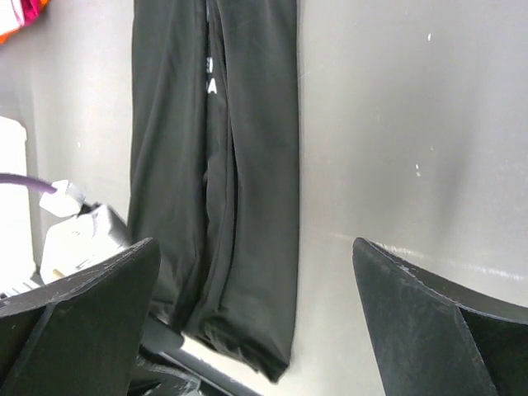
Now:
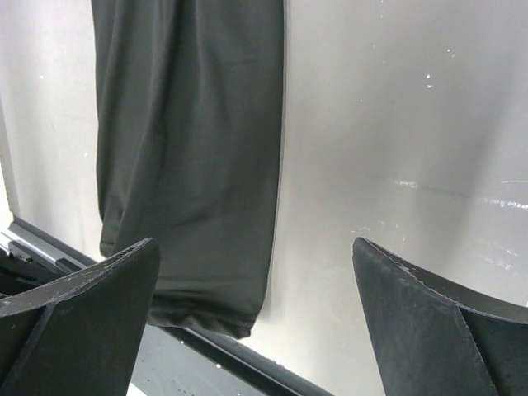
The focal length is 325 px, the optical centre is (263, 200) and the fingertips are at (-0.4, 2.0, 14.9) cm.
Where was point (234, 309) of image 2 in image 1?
[269, 351]
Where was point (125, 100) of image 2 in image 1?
[158, 169]
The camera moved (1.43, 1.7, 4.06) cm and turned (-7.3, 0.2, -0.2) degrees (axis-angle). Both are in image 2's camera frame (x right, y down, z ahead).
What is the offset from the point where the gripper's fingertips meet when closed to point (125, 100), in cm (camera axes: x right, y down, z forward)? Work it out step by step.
Match in image 1: (158, 169)
Lens distortion: small
With the camera's turn undone = (158, 169) rotated by (7.3, -0.2, 0.2) degrees = (155, 126)
Shift in x = 155 − 125 = 30 px
Pixels from centre = 155 − 263 = -108 px
Depth = (focal length × move right − pixels from centre × move ahead) ÷ shift = (325 × 1.43 − (-108) × 4.06) ÷ 30 = (464.75 − (-438.48)) ÷ 30 = 903.23 ÷ 30 = 30.1 cm
Right of the camera ≈ -12.9 cm
Down from the camera ≈ -9.4 cm
Offset = (right, down, depth) − fingertips = (-12.9, -9.4, 30.1) − (-0.4, 2.0, 14.9) = (-12.5, -11.4, 15.2) cm
Is that point where the fingertips would close? no
